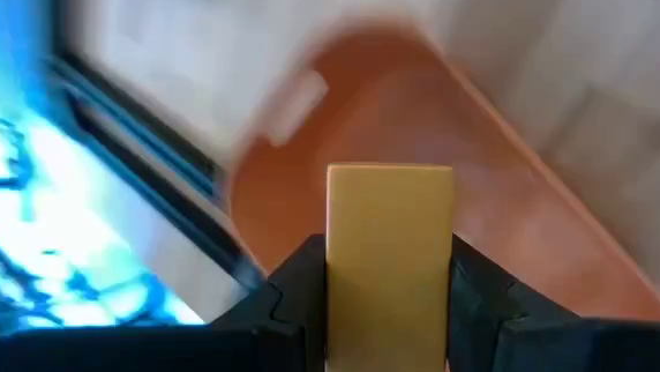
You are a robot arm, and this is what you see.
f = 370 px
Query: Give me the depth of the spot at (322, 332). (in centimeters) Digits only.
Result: 9.0
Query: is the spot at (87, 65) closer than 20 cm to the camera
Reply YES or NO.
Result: NO
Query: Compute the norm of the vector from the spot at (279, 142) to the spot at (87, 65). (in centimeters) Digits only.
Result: 24.7
